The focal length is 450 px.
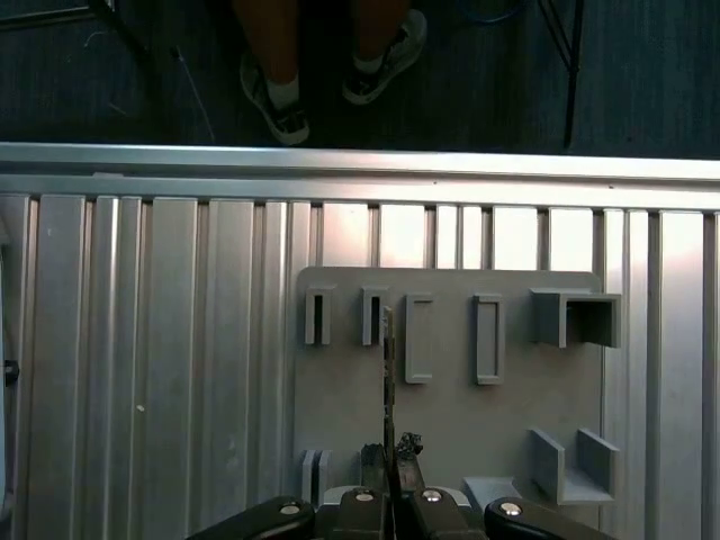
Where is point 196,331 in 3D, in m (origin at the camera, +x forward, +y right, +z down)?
(0.306, -0.111, 0.038)

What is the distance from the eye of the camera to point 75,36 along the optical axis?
111.7 cm

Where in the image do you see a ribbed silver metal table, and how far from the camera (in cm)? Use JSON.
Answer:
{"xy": [147, 372], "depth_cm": 30.5}

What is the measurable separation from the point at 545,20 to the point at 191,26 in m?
0.900

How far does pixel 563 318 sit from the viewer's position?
0.869ft

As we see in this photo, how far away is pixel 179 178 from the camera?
310 mm

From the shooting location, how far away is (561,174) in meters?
0.311

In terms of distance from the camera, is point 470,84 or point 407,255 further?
point 470,84

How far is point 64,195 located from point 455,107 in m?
0.993

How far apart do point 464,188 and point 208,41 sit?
3.512 feet

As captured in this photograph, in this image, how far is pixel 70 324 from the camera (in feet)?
1.002

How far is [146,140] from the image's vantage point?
1110 millimetres

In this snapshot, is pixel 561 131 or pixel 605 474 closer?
pixel 605 474

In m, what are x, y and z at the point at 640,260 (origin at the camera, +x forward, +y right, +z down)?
(0.311, 0.199, -0.011)

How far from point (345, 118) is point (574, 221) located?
2.938 ft

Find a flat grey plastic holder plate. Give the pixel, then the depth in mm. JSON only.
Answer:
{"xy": [461, 428], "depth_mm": 300}

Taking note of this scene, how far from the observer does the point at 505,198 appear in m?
0.311

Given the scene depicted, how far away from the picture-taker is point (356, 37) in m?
0.924

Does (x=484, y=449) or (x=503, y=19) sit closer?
(x=484, y=449)
